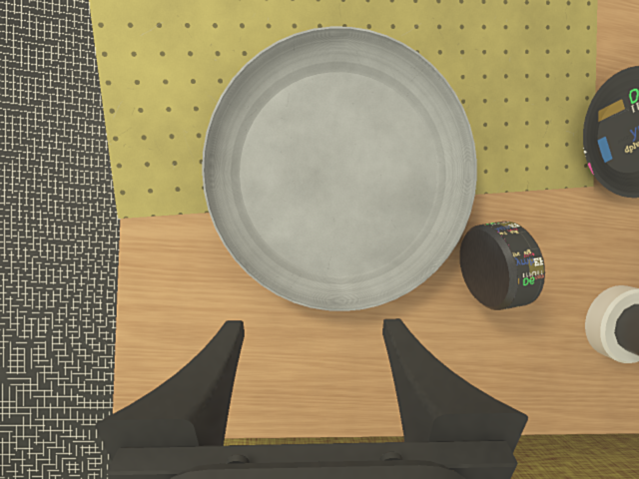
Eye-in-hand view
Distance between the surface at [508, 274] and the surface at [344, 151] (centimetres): 19 centimeters
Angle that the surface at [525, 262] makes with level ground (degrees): 13 deg
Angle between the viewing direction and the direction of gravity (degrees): 10 deg
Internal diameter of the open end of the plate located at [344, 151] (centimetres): 26 centimeters
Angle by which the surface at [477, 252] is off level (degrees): 90 deg
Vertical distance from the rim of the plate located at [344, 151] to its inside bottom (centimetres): 2 centimeters
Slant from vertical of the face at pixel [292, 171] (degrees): 90 deg
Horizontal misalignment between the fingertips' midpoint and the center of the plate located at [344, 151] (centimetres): 9 centimeters
